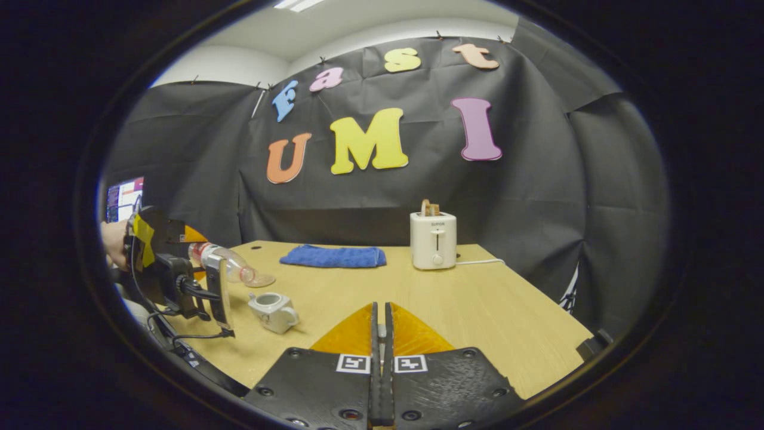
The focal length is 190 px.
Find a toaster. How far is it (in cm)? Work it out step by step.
Location: (433, 238)
Edges: (410, 240), (456, 240)
Apparent size = 456 - 410 = 46 px
Actual size ~ 12.8 cm
Distance from the camera = focal length * actual size / apparent size = 190 * 12.8 / 46 = 52.9 cm
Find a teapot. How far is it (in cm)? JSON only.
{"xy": [273, 311], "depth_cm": 20.6}
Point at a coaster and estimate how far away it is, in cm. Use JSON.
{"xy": [261, 279], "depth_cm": 41.5}
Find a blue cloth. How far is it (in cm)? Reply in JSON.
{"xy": [334, 257], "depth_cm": 60.4}
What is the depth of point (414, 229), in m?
0.525
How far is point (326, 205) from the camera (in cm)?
83.8
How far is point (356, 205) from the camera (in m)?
0.799
